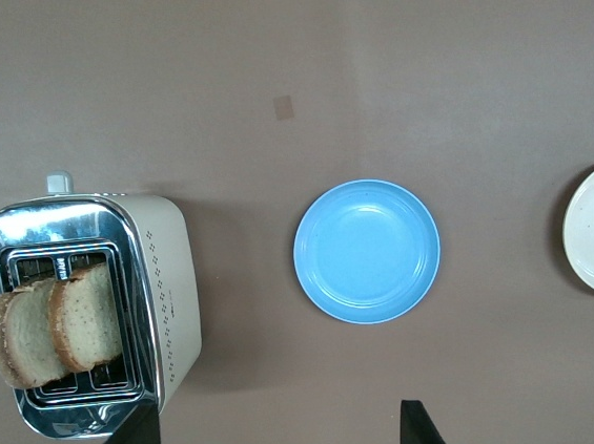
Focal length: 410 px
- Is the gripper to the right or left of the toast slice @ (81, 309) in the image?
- right
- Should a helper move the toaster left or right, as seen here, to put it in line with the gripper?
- right
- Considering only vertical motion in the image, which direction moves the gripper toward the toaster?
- up
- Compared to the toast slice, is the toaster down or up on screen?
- up
